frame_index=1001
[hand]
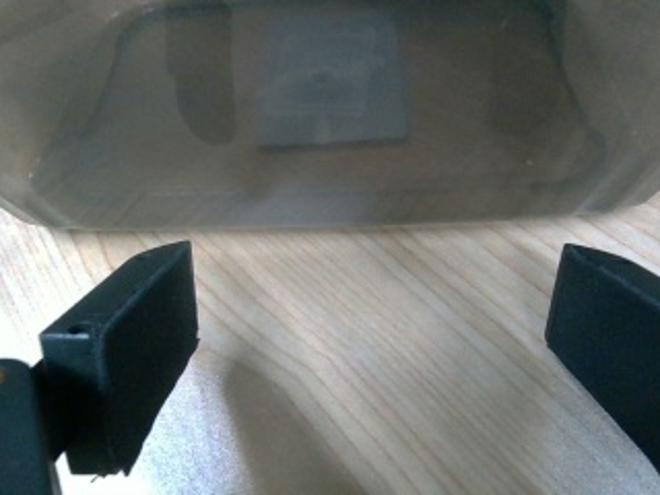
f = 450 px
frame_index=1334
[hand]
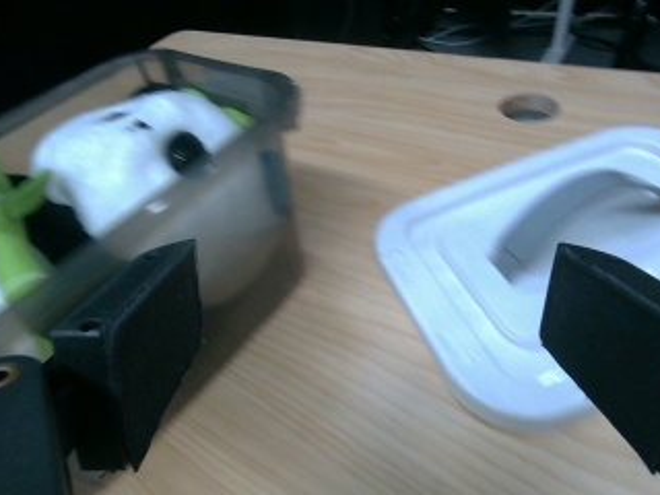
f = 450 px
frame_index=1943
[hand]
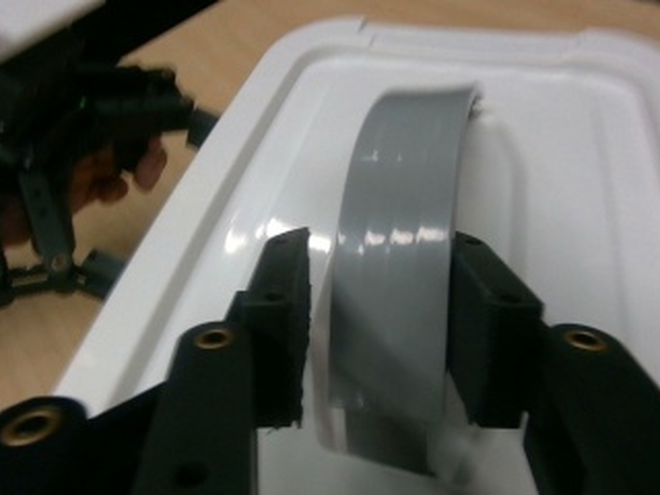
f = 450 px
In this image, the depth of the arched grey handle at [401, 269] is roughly 0.099 metres.
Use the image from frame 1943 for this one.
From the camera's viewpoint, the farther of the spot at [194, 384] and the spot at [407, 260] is the spot at [407, 260].
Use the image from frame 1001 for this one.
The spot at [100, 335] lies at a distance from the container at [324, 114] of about 0.051 metres.
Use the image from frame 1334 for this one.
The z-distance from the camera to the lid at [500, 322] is 0.247 metres.
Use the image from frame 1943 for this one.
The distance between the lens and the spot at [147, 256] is 0.178 metres.
